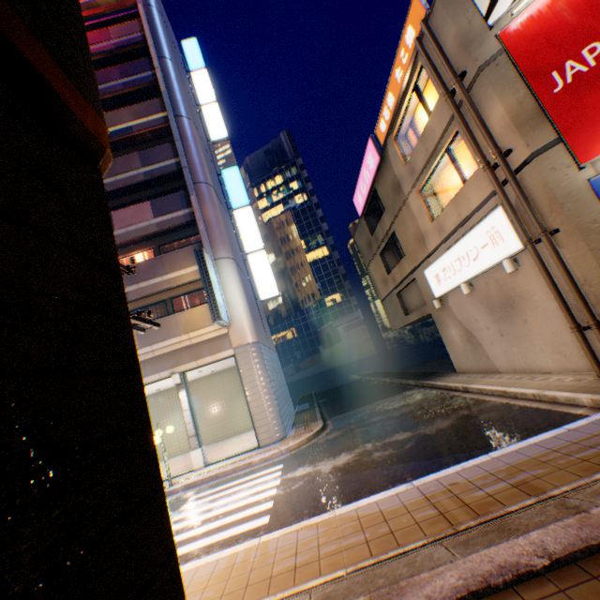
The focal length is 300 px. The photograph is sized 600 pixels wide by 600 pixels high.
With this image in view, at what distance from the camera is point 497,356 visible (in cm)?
1175

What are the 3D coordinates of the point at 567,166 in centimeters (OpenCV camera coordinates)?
(652, -325, 731)

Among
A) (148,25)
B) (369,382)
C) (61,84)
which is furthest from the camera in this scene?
(369,382)

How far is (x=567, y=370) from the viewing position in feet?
28.8

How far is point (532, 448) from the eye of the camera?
16.8 feet

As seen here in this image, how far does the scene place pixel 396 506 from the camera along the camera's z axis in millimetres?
4758

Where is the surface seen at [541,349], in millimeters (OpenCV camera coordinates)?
(7632, 1556, 9484)

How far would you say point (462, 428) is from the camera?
7.77 meters

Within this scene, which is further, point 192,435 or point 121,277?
point 192,435

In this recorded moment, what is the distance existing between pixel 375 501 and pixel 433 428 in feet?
13.8

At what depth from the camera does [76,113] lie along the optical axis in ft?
7.49

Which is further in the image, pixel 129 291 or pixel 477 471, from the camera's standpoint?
pixel 129 291

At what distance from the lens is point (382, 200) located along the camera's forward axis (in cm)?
1741

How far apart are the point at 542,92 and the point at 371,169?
9.93 meters

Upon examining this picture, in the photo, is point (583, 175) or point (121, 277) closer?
point (121, 277)

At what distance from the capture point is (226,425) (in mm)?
20188

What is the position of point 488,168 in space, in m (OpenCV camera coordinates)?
(5.57, -3.88, 8.84)

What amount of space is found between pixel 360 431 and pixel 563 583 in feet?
29.1

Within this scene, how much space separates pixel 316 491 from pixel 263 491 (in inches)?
76.6

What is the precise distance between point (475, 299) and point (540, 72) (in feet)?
23.8

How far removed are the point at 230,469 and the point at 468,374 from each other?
1096cm

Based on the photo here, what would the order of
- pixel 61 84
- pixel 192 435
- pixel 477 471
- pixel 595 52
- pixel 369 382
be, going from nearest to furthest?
pixel 61 84 < pixel 477 471 < pixel 595 52 < pixel 192 435 < pixel 369 382

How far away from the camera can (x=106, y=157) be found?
2.66 m
